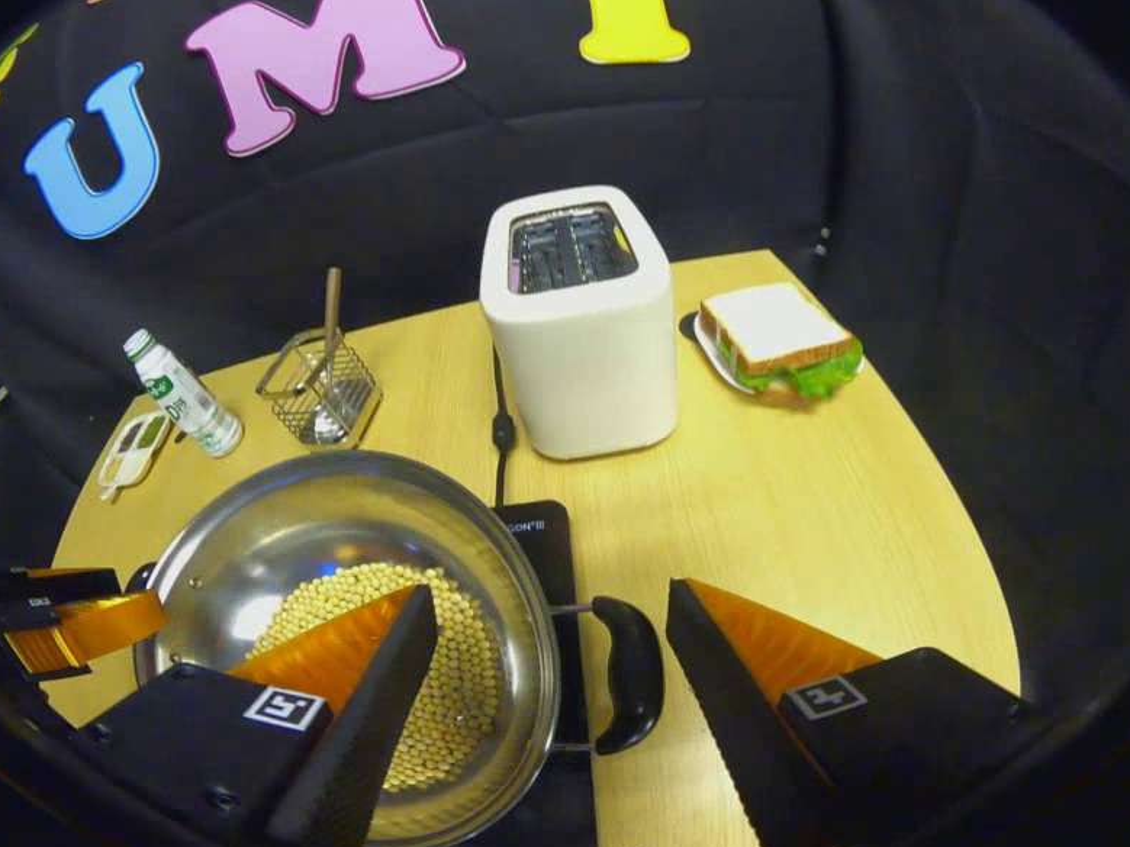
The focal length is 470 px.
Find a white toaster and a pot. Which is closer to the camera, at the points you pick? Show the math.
White toaster: pixel (578, 269), depth: about 29.7 cm
Pot: pixel (332, 512), depth: about 25.8 cm
Comparison: 25.8 < 29.7
Closer: pot
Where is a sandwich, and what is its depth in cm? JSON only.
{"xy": [791, 353], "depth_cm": 32.5}
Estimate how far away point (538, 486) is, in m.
0.36
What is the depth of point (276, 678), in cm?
7.7
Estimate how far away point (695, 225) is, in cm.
69.5
